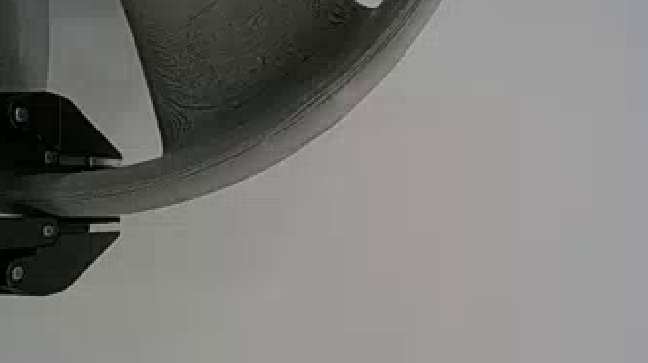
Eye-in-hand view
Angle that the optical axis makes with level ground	87 deg
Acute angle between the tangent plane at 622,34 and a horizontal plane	0 deg
